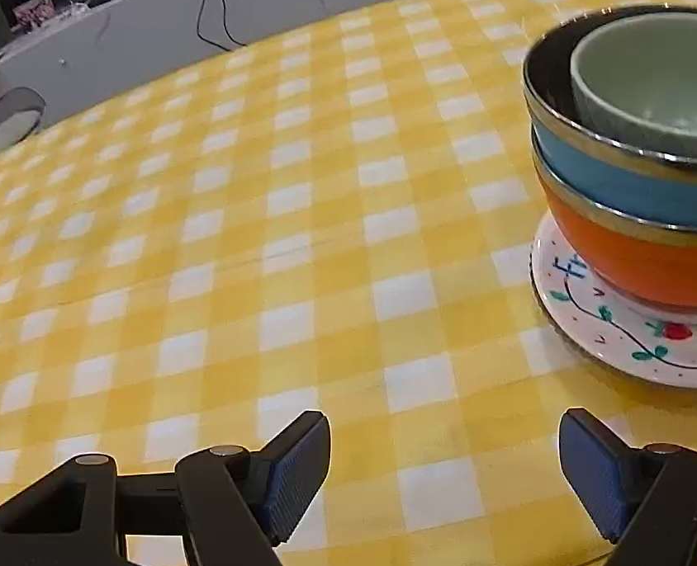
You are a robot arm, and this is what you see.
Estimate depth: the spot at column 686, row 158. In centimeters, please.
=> 16.4 centimeters.
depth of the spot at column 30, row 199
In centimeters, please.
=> 54.2 centimeters.
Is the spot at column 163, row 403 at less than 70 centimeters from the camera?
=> Yes.
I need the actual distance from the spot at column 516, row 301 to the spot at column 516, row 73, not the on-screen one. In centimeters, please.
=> 22.8 centimeters.
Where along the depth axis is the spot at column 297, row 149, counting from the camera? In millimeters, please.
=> 439 millimeters.
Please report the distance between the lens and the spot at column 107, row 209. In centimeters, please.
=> 46.8 centimeters.
